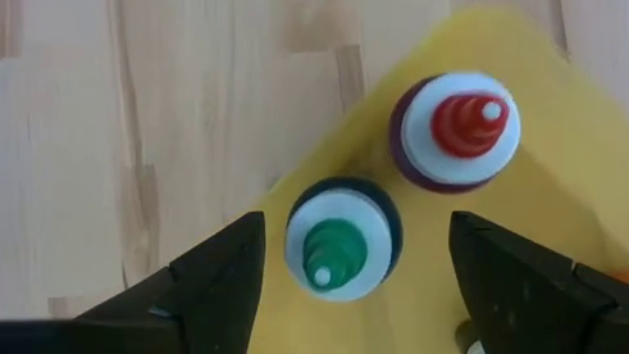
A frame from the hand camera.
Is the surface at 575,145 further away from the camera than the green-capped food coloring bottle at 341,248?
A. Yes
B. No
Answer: A
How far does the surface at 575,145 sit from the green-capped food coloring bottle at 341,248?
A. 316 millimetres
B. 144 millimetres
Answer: B
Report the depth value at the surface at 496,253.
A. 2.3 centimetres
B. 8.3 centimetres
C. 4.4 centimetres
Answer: B
